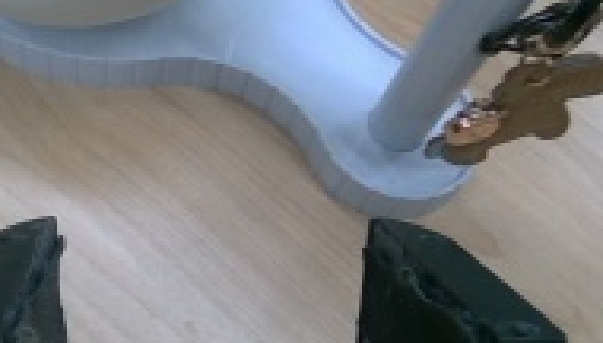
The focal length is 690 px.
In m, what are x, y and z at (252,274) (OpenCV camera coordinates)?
(-0.017, 0.034, 0.225)

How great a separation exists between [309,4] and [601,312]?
0.475ft

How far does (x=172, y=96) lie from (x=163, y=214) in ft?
0.153

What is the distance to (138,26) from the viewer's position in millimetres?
243

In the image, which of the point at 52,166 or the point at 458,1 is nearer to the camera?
the point at 458,1

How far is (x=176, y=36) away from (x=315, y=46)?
0.050 meters

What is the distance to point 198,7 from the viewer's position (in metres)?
0.253

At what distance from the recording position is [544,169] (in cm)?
26.9

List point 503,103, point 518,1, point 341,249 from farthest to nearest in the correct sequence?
point 341,249 → point 503,103 → point 518,1

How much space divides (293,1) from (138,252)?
110 mm

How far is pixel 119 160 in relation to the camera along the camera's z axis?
0.233 metres

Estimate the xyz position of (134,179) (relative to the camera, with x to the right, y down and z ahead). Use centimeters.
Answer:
(-5.7, 0.2, 23.1)

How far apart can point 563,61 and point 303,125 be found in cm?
8.3

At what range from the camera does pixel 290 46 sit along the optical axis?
0.255m

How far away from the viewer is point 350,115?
24.6 centimetres

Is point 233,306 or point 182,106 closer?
point 233,306

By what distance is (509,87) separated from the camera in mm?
200

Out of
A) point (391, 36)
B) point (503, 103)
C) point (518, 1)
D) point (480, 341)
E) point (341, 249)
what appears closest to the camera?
point (480, 341)

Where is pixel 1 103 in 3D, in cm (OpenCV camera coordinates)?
(-10.6, -2.5, 23.3)

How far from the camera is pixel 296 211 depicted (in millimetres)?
239

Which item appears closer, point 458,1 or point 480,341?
point 480,341

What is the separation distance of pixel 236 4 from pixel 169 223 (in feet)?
0.281

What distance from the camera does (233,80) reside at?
0.817ft
